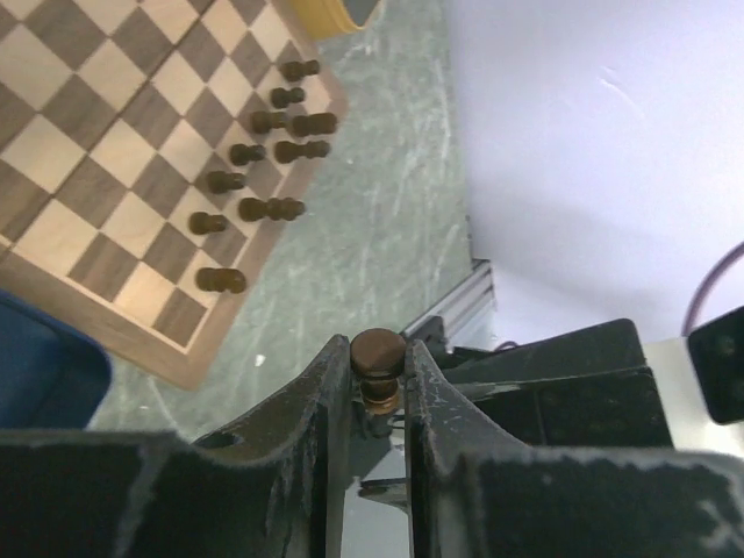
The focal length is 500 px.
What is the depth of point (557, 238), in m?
0.76
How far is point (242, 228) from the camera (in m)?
0.37
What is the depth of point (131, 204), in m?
0.30
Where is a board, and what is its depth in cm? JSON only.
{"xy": [85, 99], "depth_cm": 27.2}
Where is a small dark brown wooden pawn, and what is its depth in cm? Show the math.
Position in the image: (294, 70)
Endpoints: (280, 72), (319, 70)
Size in the image = sqrt((319 - 280)^2 + (72 - 70)^2) = 39 px
Real size ≈ 3.2 cm
Depth = focal length * real size / size in the image = 500 * 3.2 / 39 = 41.0 cm
